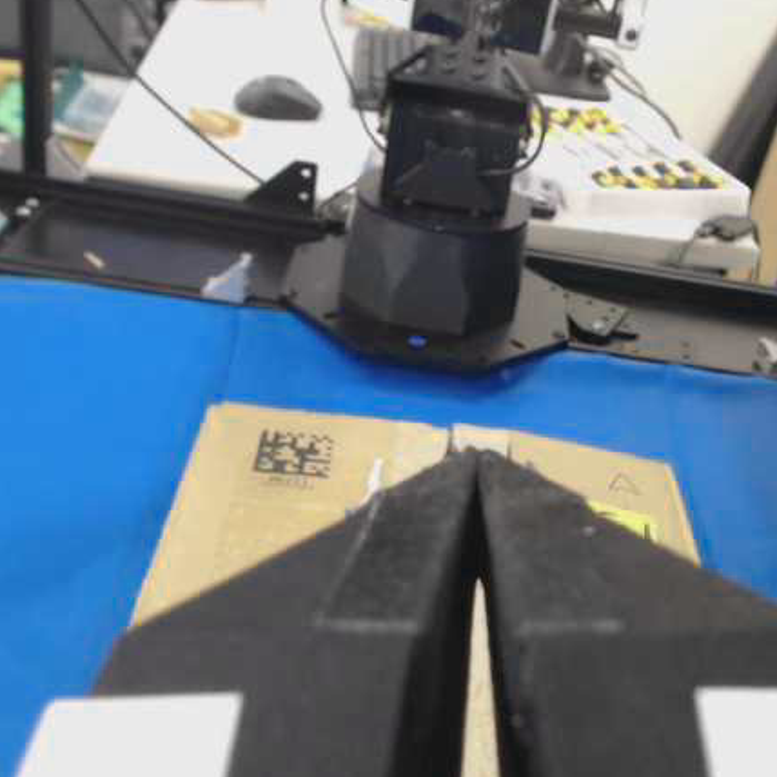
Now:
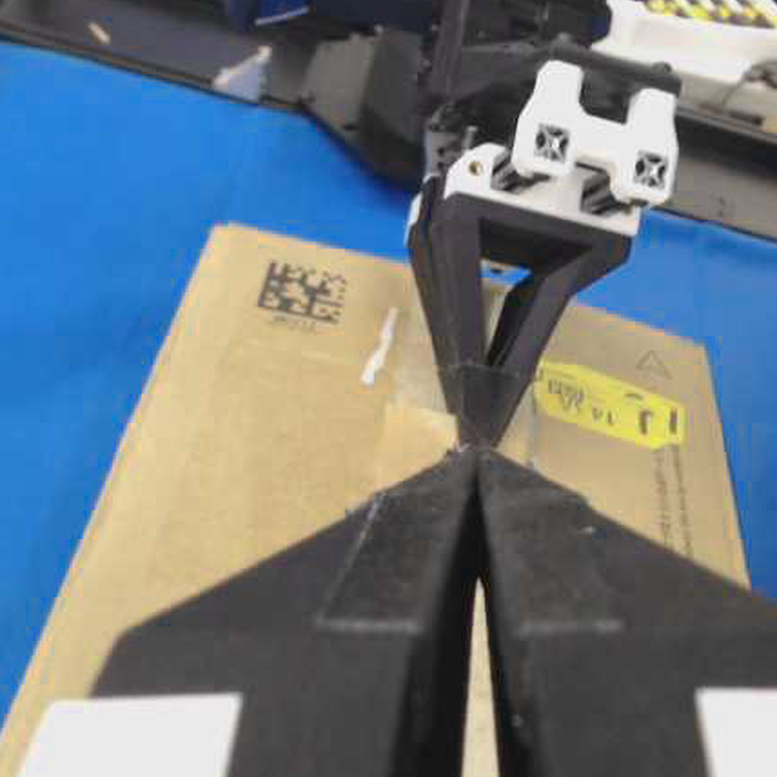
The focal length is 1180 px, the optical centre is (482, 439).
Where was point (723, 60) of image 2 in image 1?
[674, 222]
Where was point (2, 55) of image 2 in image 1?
[7, 287]
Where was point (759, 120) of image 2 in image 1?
[721, 272]
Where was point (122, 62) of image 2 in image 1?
[115, 282]
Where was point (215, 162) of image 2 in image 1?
[208, 360]
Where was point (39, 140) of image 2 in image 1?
[44, 358]
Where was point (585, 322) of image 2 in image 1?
[557, 452]
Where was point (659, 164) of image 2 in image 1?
moved
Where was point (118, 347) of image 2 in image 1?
[130, 533]
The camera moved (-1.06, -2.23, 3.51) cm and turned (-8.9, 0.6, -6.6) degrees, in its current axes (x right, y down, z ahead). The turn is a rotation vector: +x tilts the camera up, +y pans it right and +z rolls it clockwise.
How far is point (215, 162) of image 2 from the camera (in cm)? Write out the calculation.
Same point in image 1: (208, 360)
Lens distortion: small
Corrected for the turn = (208, 360) rotated by (8.9, -0.6, 6.6) degrees = (210, 139)
Shift in y = 139 - 162 = -23 px
Pixels from centre = 139 - 439 = -300 px
Depth = (focal length * move down - pixels from centre * move ahead) / shift = (1180 * (-2.23) - (-300) * 3.51) / (-23) = (-2631.4 - (-1053)) / (-23) = -1578.4 / (-23) = 68.6 cm
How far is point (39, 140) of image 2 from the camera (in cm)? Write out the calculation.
Same point in image 1: (44, 358)
Lens distortion: small
Corrected for the turn = (44, 358) rotated by (8.9, -0.6, 6.6) degrees = (41, 117)
Shift in y = 117 - 140 = -23 px
Pixels from centre = 117 - 439 = -322 px
Depth = (focal length * move down - pixels from centre * move ahead) / shift = (1180 * (-2.23) - (-322) * 3.51) / (-23) = (-2631.4 - (-1130.22)) / (-23) = -1501.18 / (-23) = 65.3 cm
